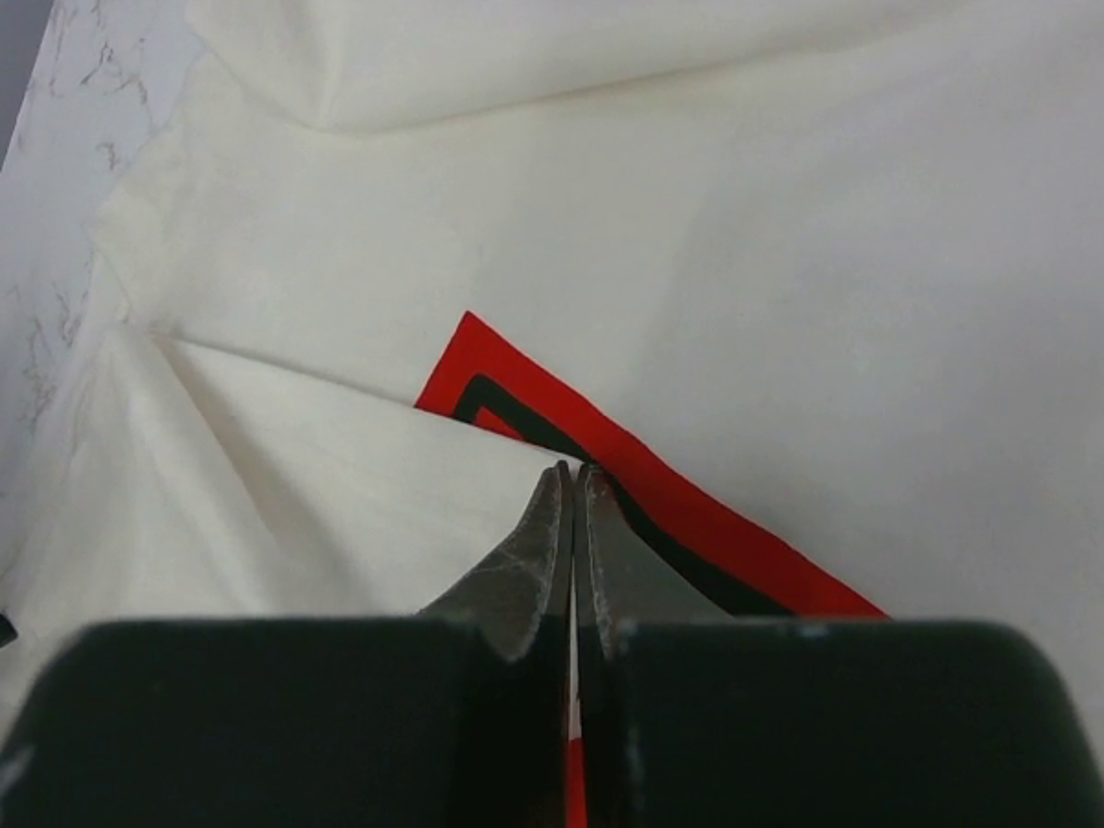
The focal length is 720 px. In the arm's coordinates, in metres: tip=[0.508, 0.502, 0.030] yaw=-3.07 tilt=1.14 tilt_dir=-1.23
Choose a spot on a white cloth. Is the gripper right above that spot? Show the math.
White cloth: pixel (852, 256)
Going straight down, the gripper lands at: (591, 490)
Gap right in the picture ≈ 0.057 m
Gap up in the picture ≈ 0.040 m
Picture right, in the arm's axes = (cos(yaw), sin(yaw)) = (cos(-3.07), sin(-3.07)) = (-0.997, -0.072)
Picture up, in the arm's axes = (-sin(yaw), cos(yaw)) = (0.072, -0.997)
Move = gap right × picture right + gap up × picture up = 0.057 × (-0.997, -0.072) + 0.040 × (0.072, -0.997) = (-0.054, -0.044) m
Goal = tip + move = (0.508, 0.502) + (-0.054, -0.044) = (0.454, 0.458) m
Distance to move = √((-0.054)² + (-0.044)²) = 0.070 m
Lined up (within 0.02 m)? 0.070 ≥ 0.02, so no
